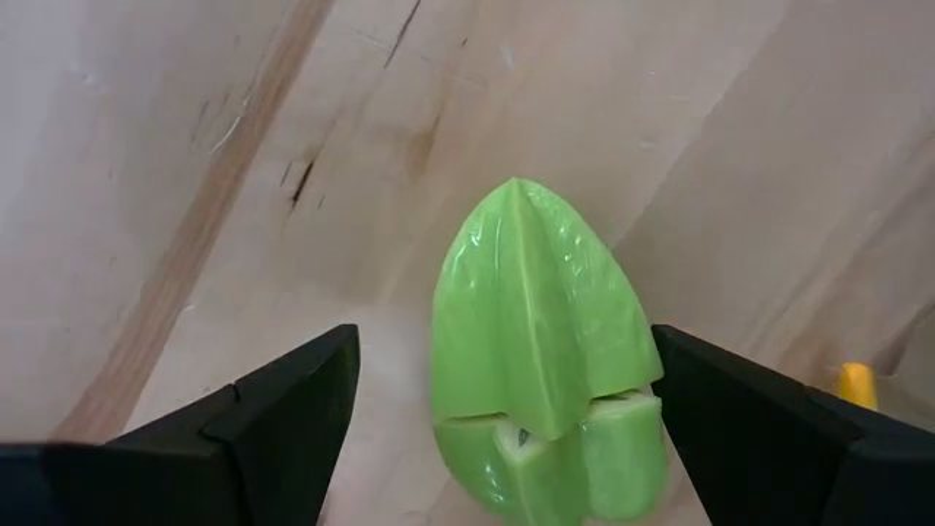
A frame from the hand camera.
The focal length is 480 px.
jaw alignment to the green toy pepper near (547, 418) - right by 0.2 inches, then down by 0.1 inches
